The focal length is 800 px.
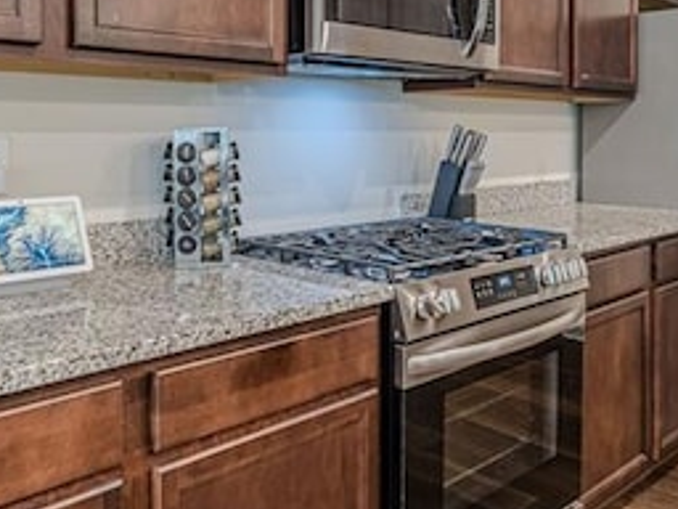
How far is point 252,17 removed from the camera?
5.94 ft

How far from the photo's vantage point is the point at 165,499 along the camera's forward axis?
1.42 m

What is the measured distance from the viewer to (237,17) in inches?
70.1

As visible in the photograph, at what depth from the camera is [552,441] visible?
2264 mm

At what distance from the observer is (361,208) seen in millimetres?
2605

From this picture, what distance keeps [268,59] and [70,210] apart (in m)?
0.57

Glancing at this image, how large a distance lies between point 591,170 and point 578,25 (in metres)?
0.84

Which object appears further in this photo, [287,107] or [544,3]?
[544,3]

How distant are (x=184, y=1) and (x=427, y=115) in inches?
51.4

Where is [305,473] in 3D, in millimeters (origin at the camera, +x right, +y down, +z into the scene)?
(-65, 418, 1650)

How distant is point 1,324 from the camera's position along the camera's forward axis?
142cm

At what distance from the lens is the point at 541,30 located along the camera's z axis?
8.96 ft

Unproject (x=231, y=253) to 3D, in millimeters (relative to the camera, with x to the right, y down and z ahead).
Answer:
(-274, -12, 2065)

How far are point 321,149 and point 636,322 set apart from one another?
4.01 ft

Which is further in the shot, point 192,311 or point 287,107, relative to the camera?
point 287,107

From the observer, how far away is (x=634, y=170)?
3359 mm

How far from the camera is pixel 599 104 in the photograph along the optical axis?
3.45 meters

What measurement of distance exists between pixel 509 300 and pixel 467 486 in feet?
1.47

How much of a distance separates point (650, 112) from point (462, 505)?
2.02 metres

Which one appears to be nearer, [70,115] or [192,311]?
[192,311]

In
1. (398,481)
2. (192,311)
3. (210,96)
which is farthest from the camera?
(210,96)

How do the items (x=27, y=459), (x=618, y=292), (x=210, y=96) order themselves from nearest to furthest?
(x=27, y=459) < (x=210, y=96) < (x=618, y=292)

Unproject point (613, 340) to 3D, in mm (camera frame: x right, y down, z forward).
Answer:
(879, 262, 2623)
